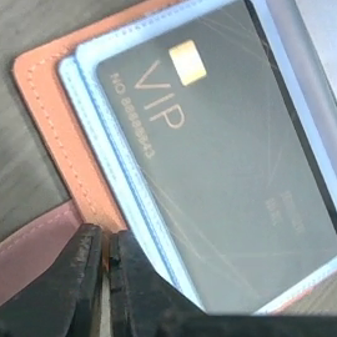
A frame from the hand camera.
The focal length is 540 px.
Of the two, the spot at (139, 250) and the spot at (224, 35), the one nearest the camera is the spot at (139, 250).
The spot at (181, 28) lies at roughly 6.1 inches from the camera.
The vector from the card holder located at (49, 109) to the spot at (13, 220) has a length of 1.3 inches.
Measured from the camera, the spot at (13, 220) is 5.7 inches away.
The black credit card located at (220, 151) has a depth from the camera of 6.3 inches.
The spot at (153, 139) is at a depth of 6.0 inches.
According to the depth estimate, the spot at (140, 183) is 6.0 inches from the camera.
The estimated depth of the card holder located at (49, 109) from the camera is 5.7 inches.
